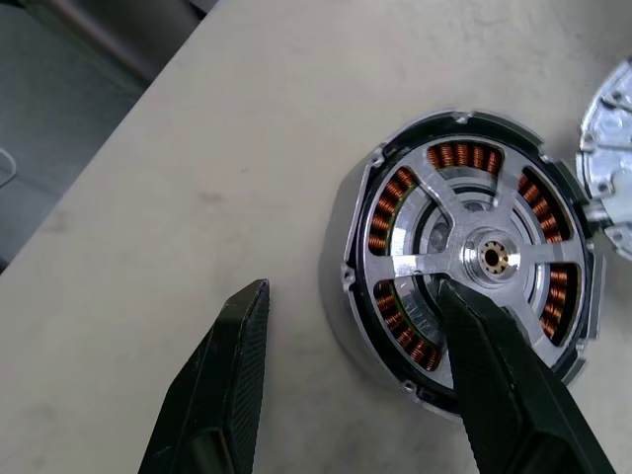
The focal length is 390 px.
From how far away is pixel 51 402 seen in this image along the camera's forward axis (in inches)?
3.41

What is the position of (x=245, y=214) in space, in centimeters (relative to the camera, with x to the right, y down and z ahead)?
(-1.8, -0.6, 10.8)

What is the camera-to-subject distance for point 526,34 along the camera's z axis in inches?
5.97

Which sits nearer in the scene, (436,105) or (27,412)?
(27,412)

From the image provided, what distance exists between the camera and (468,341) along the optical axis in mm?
80

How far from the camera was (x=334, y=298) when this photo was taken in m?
0.110

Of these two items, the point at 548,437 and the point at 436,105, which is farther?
the point at 436,105

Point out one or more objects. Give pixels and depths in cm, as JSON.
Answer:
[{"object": "motor housing", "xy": [335, 314], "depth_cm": 10.9}, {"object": "spoked rotor", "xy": [420, 264], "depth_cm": 10.1}]

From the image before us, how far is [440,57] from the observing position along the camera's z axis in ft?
0.455

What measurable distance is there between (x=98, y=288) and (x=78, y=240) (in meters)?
0.013

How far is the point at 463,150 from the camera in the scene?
0.353ft

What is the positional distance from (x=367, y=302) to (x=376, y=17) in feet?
0.324

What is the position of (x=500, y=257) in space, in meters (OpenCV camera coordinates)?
(0.051, 0.006, 0.105)

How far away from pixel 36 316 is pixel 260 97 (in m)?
0.081

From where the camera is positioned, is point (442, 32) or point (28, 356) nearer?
point (28, 356)

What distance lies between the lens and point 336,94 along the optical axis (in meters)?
0.123

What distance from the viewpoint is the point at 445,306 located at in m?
0.093

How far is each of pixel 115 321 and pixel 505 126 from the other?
0.116 m
